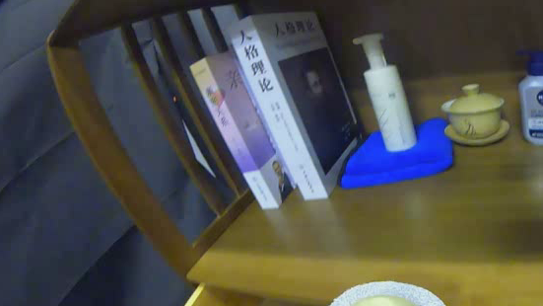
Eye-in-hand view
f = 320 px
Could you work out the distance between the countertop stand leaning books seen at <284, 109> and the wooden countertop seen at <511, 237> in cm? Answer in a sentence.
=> The actual distance between the countertop stand leaning books seen at <284, 109> and the wooden countertop seen at <511, 237> is close to 26.5 cm.
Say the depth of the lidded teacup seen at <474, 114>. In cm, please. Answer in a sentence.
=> In this image, the depth of the lidded teacup seen at <474, 114> is roughly 32.5 cm.
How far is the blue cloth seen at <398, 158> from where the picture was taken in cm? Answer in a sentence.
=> From the viewpoint of this photo, the blue cloth seen at <398, 158> is 34.8 cm away.
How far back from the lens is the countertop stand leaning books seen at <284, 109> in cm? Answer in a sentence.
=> The range from the camera to the countertop stand leaning books seen at <284, 109> is 35.2 cm.
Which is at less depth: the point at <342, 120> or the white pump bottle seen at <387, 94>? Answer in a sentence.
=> Out of the point at <342, 120> and the white pump bottle seen at <387, 94>, closest to the camera is the white pump bottle seen at <387, 94>.
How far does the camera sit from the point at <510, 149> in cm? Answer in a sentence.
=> The z-distance from the camera to the point at <510, 149> is 31.3 cm.
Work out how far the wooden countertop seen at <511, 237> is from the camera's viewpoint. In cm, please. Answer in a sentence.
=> The estimated depth of the wooden countertop seen at <511, 237> from the camera is 19.0 cm.
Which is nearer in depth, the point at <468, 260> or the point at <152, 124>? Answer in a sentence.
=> The nearer to the camera, of the point at <468, 260> and the point at <152, 124>, is the point at <468, 260>.
